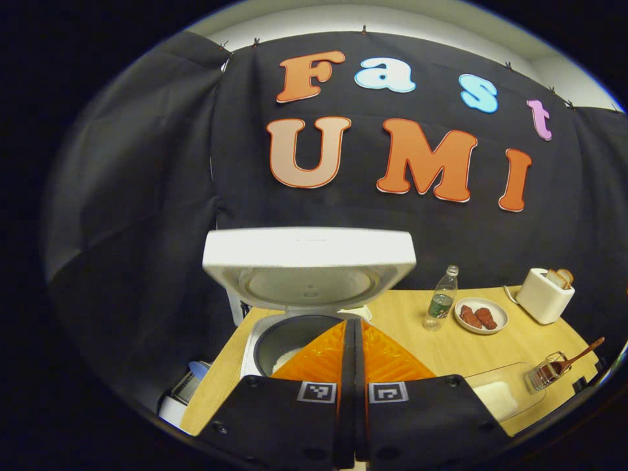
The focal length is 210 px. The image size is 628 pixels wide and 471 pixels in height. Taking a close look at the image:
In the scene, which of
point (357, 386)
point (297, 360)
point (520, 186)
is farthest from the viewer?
point (520, 186)

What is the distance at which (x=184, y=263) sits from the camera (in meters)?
0.695

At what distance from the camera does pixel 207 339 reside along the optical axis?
75.8cm

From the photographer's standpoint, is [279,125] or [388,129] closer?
[388,129]

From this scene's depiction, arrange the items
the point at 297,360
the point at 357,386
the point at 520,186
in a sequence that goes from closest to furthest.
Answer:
the point at 357,386
the point at 297,360
the point at 520,186

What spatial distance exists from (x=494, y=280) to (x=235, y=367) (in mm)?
1083

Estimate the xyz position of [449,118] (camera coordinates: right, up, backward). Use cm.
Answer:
(47.8, 50.7, -54.0)

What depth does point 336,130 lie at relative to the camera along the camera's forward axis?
0.663 meters

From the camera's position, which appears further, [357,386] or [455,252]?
[455,252]

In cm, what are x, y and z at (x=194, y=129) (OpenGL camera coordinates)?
(-52.0, 48.6, -65.5)

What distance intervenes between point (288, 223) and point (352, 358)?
0.765 metres

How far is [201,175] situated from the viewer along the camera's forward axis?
0.764m

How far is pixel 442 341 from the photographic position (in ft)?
1.378

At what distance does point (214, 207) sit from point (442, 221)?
0.956 meters

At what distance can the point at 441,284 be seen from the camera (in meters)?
0.451

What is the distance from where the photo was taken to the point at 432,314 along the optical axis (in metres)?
0.463

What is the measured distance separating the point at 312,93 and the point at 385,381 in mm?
901

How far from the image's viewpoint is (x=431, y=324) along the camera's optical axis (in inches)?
18.50

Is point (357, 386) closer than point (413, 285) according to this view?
Yes

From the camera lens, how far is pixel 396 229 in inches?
28.85

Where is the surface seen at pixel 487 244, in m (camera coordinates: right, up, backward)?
(0.719, -0.045, -0.653)

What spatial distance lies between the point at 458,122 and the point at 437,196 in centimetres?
35.9

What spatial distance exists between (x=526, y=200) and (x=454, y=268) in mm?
636
